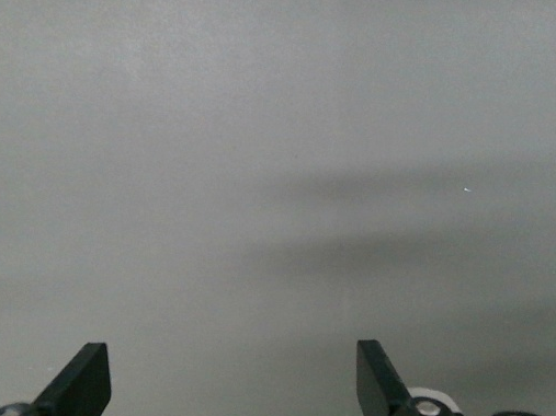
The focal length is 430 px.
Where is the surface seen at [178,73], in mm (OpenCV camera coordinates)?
(-103, -139, 434)

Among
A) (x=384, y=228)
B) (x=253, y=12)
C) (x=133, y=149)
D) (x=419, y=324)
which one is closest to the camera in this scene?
(x=253, y=12)

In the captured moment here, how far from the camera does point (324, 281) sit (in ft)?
1.632

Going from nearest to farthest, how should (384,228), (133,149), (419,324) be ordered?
1. (133,149)
2. (384,228)
3. (419,324)

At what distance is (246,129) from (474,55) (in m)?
0.244

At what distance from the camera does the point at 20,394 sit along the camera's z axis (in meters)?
0.530

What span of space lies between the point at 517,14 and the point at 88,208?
1.612 ft

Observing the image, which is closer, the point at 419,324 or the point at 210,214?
the point at 210,214

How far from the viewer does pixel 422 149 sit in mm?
460

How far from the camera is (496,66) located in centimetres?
44.0

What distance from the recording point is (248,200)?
0.471m

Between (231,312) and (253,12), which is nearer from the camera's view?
(253,12)

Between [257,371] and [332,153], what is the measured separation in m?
0.284

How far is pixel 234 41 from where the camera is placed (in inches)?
16.82

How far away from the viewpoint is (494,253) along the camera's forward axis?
19.40 inches

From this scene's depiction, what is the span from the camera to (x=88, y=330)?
1.667 feet

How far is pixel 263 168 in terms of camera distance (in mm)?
462

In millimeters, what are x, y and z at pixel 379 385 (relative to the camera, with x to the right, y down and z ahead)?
(29, 51, 121)

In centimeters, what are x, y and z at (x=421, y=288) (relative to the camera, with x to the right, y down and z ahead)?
(16.7, 9.4, 50.2)

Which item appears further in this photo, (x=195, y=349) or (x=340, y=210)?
(x=195, y=349)

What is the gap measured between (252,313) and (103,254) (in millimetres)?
188

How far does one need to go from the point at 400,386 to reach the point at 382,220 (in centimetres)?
37.1

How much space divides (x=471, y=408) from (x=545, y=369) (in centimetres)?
10.3
